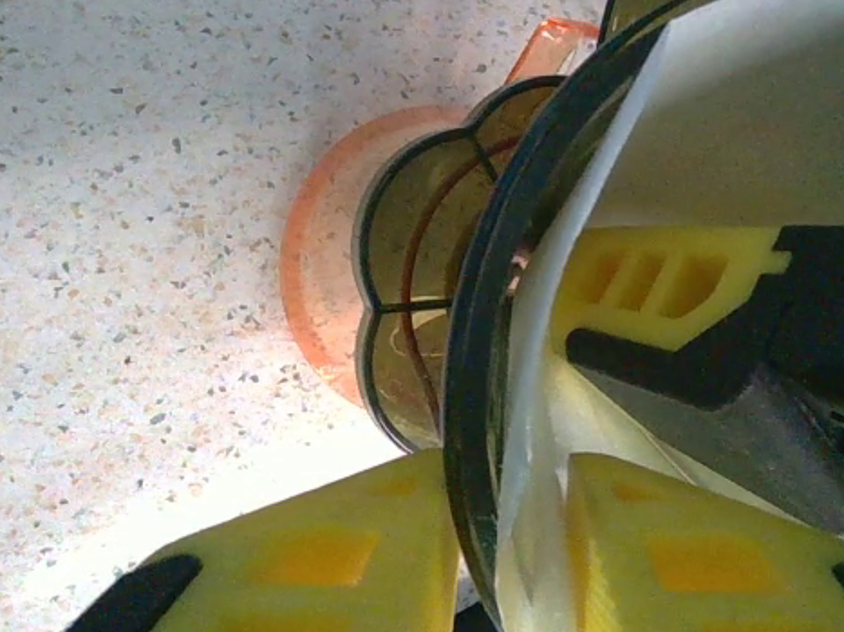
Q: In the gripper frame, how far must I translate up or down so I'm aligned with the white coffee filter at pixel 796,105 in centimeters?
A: 4.2cm up
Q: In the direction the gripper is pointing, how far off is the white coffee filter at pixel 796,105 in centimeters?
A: 3.3cm
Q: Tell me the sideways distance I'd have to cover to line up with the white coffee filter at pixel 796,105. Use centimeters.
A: 4.1cm to the right
